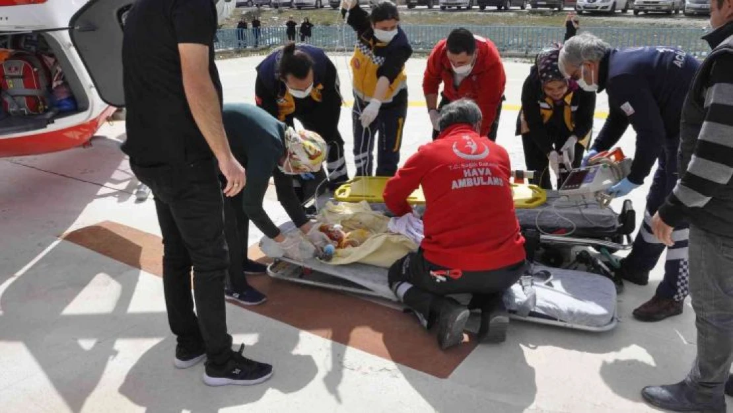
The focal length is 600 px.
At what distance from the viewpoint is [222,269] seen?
8.68 feet

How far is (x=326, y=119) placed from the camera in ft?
15.2

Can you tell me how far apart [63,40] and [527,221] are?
3.82 metres

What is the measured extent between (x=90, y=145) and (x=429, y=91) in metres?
4.24

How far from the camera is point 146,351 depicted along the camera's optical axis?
10.0ft

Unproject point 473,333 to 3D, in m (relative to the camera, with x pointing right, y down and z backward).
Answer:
(0.55, 0.66, -3.12)

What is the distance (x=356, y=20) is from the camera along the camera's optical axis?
474cm

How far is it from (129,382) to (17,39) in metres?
4.18

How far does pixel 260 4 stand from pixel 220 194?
33.3 metres

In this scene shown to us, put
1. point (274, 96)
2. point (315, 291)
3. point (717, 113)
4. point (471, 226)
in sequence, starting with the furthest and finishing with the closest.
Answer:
point (274, 96), point (315, 291), point (471, 226), point (717, 113)

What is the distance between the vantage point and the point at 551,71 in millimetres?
3832

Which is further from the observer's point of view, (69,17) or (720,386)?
(69,17)

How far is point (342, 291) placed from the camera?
358 centimetres

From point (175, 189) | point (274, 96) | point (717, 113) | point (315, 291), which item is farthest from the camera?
point (274, 96)

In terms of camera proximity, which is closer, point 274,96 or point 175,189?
point 175,189

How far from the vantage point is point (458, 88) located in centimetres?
450

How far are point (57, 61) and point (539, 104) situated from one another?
427 cm

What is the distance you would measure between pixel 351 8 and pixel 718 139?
3.27 metres

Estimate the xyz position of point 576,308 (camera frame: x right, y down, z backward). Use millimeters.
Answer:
(1083, 529, -3094)

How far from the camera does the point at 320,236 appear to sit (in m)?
3.49

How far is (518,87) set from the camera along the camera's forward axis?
10.1m

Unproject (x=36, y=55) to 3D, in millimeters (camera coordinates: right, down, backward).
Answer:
(-3011, -1375, -5469)

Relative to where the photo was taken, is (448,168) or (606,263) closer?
(448,168)
